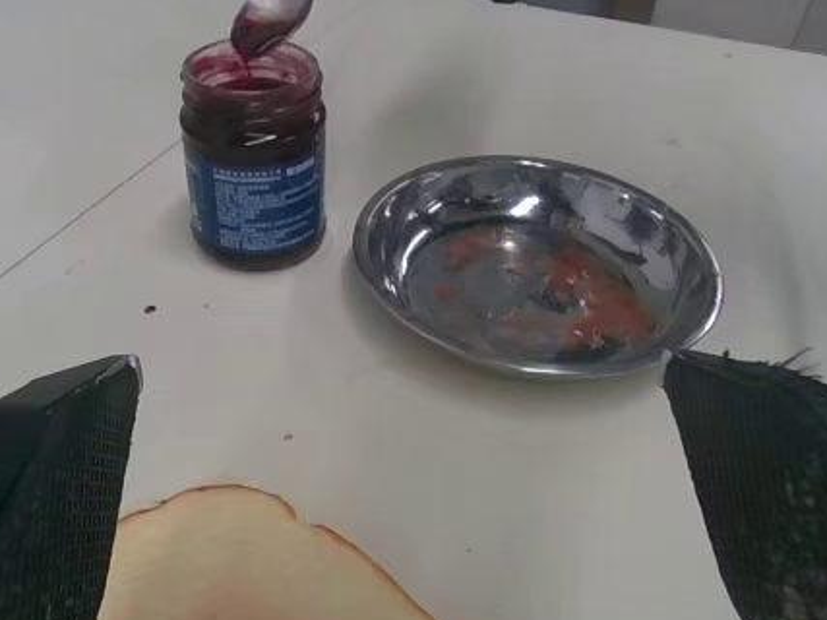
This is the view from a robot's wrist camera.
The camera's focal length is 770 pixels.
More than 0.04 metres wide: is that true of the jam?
yes
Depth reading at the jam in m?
around 0.273 metres
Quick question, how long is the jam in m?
around 0.082 metres
